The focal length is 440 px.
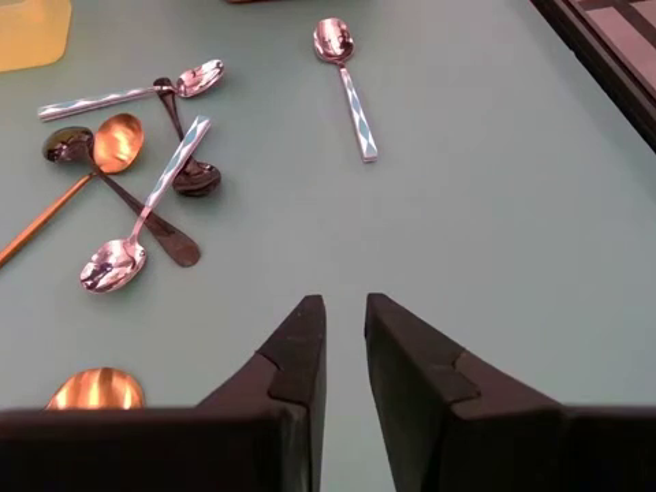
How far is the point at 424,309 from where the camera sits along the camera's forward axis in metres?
0.297

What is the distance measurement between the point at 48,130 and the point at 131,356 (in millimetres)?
244

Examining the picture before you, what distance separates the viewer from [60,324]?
0.941 feet

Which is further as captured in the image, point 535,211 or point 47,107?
point 47,107

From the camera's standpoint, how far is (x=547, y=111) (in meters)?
0.393

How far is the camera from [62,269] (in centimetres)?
30.9

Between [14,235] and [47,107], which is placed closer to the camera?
[14,235]

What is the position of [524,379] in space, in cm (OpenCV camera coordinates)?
(11.7, 8.0, 27.4)

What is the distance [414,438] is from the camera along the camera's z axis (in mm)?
72

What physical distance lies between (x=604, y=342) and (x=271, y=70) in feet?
1.151

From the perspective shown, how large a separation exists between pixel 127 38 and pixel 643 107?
1.600 ft

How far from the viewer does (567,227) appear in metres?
0.331

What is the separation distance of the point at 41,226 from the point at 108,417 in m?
0.360

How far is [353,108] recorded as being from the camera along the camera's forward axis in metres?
0.387

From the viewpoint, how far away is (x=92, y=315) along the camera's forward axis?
11.45 inches

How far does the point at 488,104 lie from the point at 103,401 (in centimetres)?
37.9

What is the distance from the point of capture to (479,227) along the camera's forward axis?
1.084 feet

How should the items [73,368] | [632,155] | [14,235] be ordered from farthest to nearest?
[632,155], [14,235], [73,368]

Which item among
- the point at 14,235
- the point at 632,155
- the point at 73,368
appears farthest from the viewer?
the point at 632,155

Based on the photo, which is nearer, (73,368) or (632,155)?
(73,368)

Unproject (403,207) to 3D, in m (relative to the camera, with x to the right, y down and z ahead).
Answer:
(0.056, -0.029, 0.340)

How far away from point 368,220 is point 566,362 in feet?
0.510

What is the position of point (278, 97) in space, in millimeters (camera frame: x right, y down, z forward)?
(-47, -137, 404)
